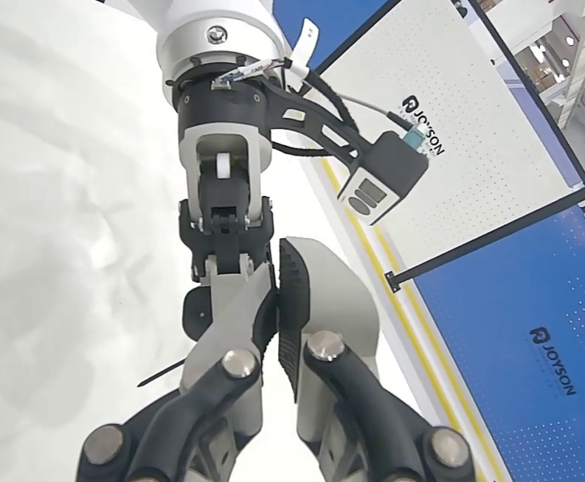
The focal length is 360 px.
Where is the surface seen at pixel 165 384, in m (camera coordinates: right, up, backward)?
(-0.105, -0.118, -0.288)

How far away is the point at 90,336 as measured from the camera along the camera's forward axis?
262mm

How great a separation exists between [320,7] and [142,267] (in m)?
1.824

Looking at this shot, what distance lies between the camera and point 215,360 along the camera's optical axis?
0.283 feet

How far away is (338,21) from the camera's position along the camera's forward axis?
1.690m

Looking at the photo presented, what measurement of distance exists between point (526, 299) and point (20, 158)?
2057 millimetres

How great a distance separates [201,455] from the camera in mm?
69

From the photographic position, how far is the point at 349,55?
5.639 ft

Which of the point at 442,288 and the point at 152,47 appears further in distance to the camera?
the point at 442,288

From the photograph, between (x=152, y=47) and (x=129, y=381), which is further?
(x=152, y=47)

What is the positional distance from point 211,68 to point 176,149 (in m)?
0.244

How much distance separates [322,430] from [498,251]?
195.6 centimetres

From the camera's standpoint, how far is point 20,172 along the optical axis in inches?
10.77

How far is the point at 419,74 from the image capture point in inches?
62.79

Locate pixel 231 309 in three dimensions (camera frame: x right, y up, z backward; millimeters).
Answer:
(-18, -20, -101)

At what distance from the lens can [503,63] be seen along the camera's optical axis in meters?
1.475

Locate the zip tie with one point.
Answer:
(159, 374)

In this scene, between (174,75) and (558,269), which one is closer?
(174,75)
